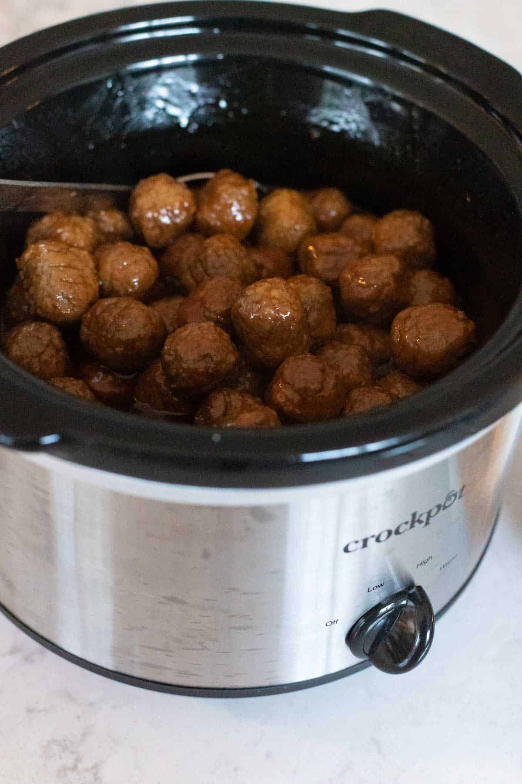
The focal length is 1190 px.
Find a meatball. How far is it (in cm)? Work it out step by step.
Location: (271, 322)
Endpoints: (259, 281), (280, 363)
Apparent size = sqrt((280 - 259)^2 + (363 - 281)^2) = 85 px
Real size: about 3.4 cm
Depth = focal length * real size / apparent size = 1190 * 3.4 / 85 = 47.6 cm
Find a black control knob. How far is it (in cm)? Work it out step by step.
Location: (394, 632)
Endpoints: (358, 658), (430, 602)
Apparent size = sqrt((430 - 358)^2 + (658 - 602)^2) = 91 px
Real size: about 3.4 cm
Depth = focal length * real size / apparent size = 1190 * 3.4 / 91 = 44.5 cm
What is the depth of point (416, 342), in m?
0.472
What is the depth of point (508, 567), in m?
0.526
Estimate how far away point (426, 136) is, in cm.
53.7
